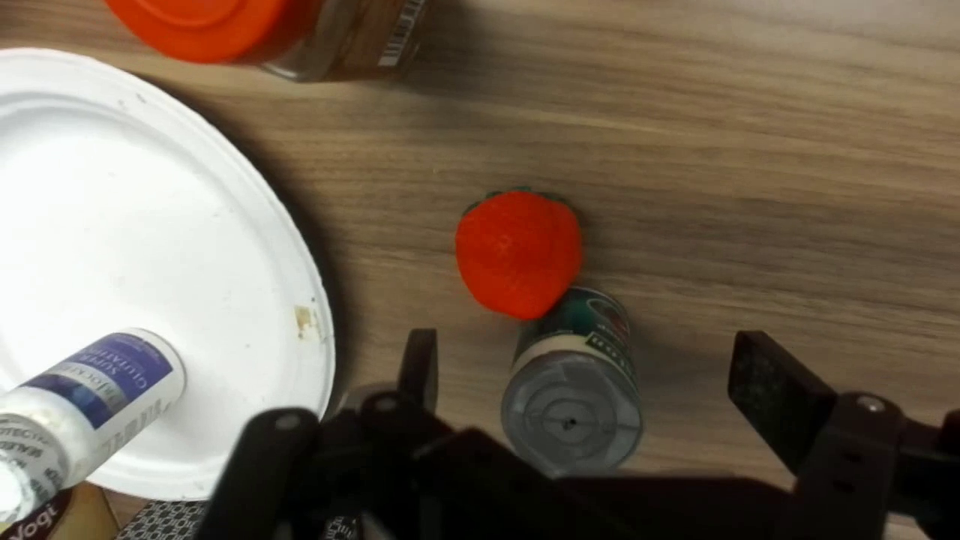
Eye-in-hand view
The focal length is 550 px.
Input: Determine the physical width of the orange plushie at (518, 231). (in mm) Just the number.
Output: 44
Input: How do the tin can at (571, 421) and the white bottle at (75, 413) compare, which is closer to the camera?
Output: tin can
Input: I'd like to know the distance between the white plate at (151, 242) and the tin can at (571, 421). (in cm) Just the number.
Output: 20
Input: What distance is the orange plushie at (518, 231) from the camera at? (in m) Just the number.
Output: 0.18
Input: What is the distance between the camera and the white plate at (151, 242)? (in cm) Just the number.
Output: 25
